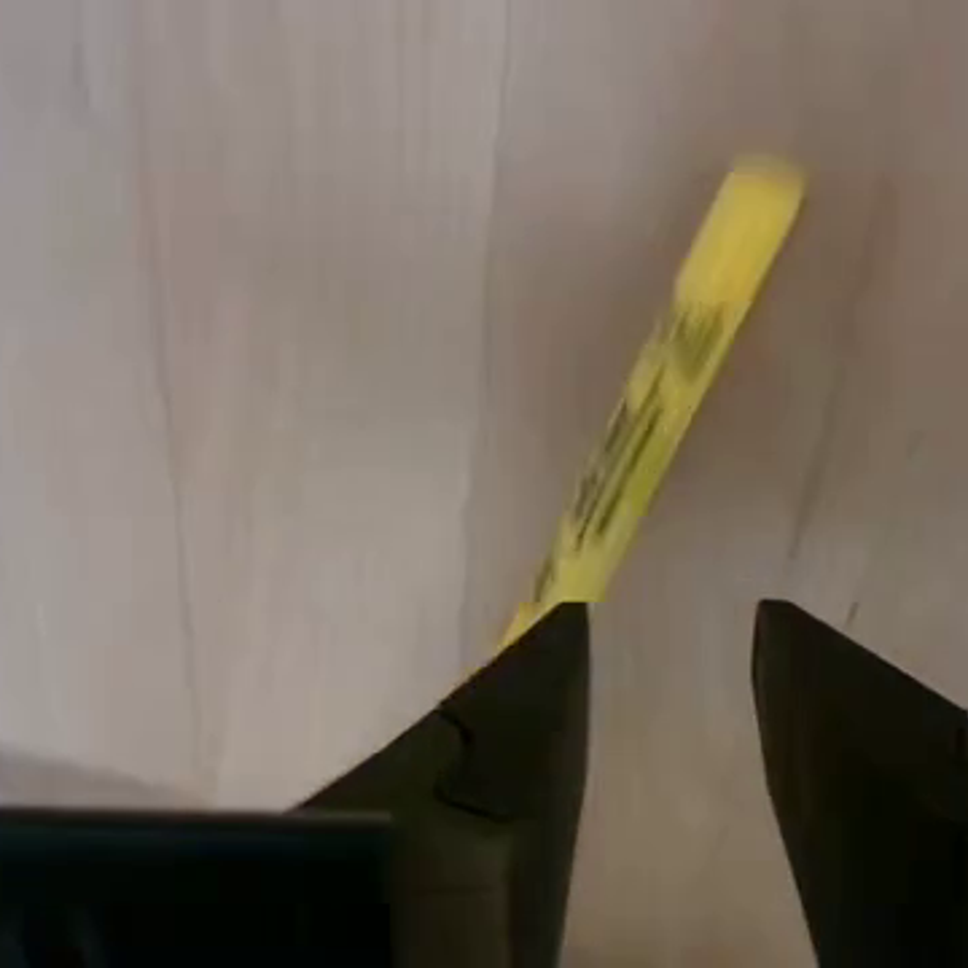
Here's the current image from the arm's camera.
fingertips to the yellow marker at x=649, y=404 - 3 cm.
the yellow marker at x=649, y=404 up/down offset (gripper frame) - 3 cm up.
